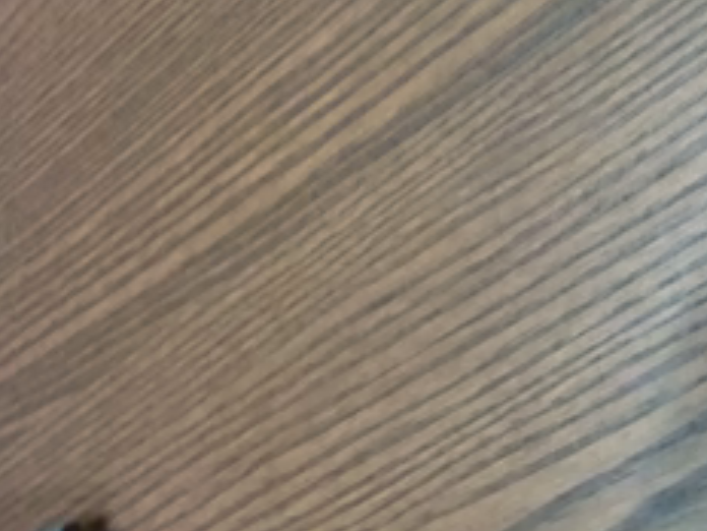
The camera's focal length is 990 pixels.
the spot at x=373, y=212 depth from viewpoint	22.6 cm
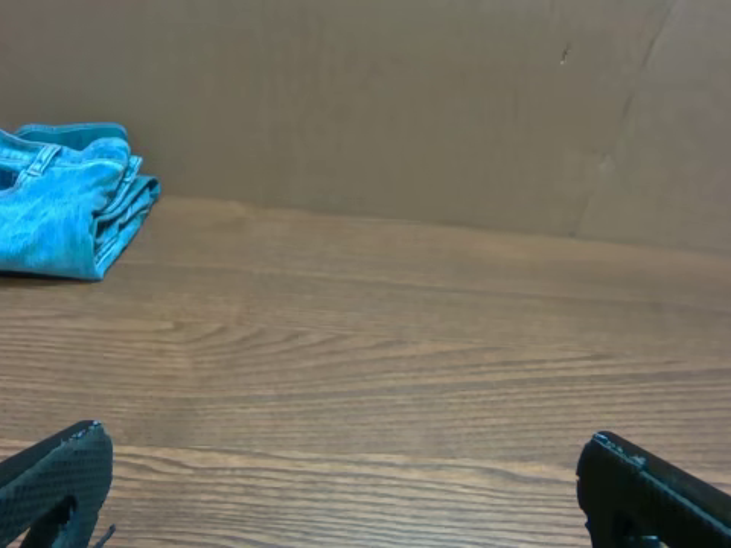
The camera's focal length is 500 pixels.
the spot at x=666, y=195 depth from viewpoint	65.1 cm
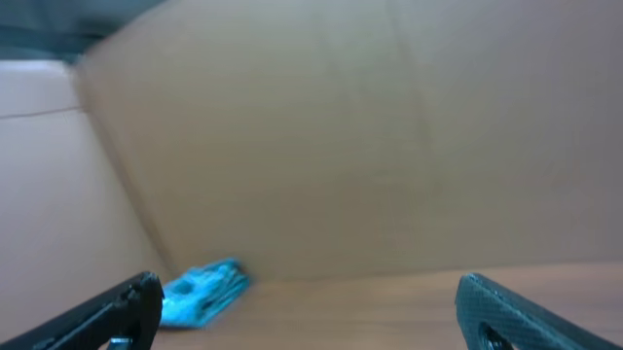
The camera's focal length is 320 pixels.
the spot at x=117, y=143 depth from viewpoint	97.8 cm
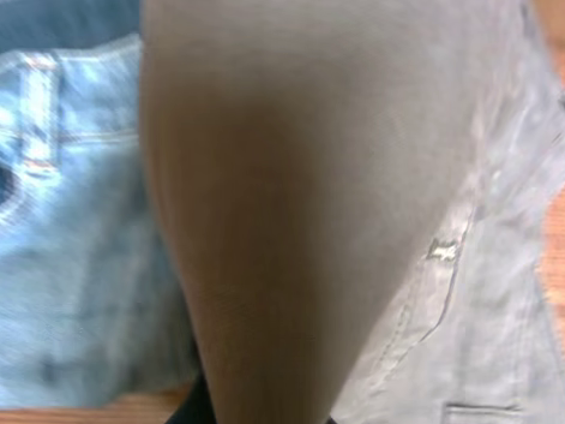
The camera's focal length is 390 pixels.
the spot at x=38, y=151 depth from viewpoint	16.9 cm
